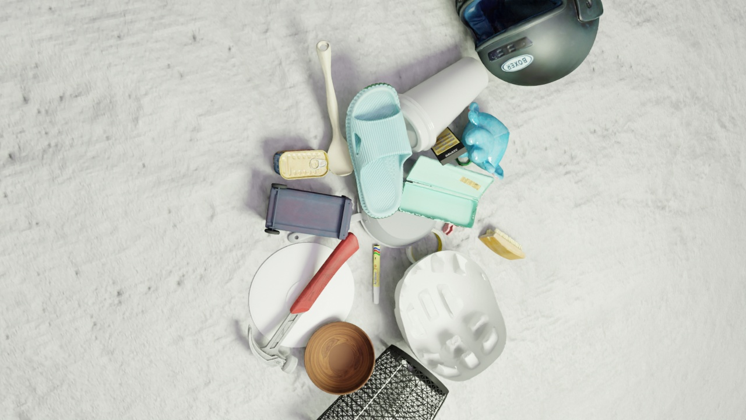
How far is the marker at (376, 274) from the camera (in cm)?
118.3
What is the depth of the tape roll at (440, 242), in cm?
121.7
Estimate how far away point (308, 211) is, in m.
0.996
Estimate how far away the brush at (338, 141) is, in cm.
103.2
